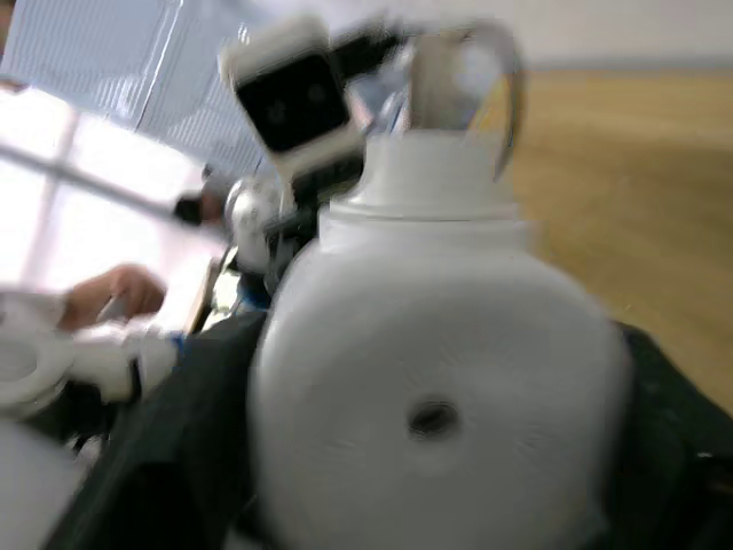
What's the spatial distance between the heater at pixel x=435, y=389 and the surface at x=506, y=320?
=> Taking depth into account, the heater at pixel x=435, y=389 and the surface at x=506, y=320 are 1.5 centimeters apart.
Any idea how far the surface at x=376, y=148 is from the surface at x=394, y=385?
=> The distance separating the surface at x=376, y=148 and the surface at x=394, y=385 is roughly 4.0 centimeters.
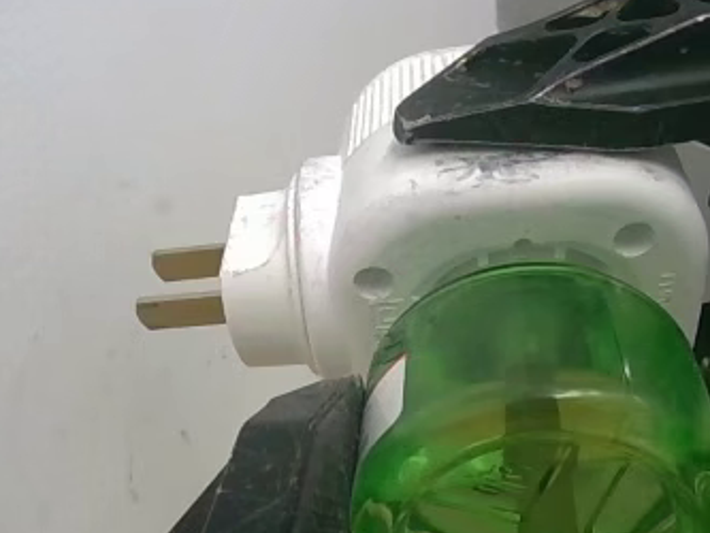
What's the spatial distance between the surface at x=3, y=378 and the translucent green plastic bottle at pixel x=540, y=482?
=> Taking depth into account, the surface at x=3, y=378 and the translucent green plastic bottle at pixel x=540, y=482 are 17.6 centimeters apart.
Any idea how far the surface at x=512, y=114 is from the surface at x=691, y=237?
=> The distance separating the surface at x=512, y=114 and the surface at x=691, y=237 is roughly 2.5 centimeters.
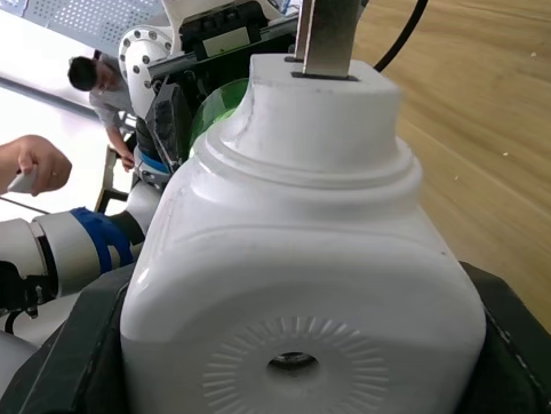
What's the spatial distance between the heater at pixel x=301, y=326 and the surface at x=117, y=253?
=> Taking depth into account, the heater at pixel x=301, y=326 and the surface at x=117, y=253 are 31.3 centimeters apart.
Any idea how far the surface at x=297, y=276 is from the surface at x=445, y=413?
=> The distance separating the surface at x=297, y=276 and the surface at x=445, y=413 is roughly 3.9 centimeters.
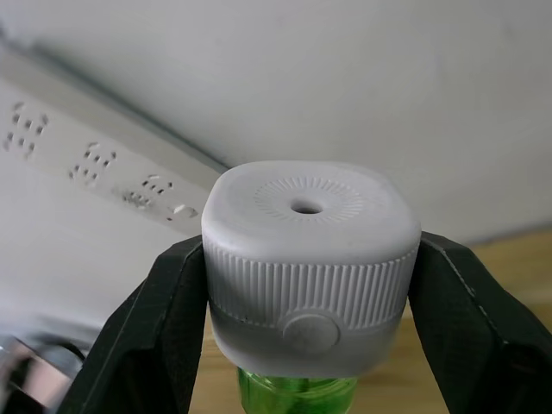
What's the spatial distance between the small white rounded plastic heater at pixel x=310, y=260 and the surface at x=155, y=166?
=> Taking depth into account, the small white rounded plastic heater at pixel x=310, y=260 and the surface at x=155, y=166 are 17.5 centimeters apart.
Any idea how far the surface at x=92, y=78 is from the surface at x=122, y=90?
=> The distance separating the surface at x=92, y=78 and the surface at x=122, y=90 is roughly 1.7 centimeters.
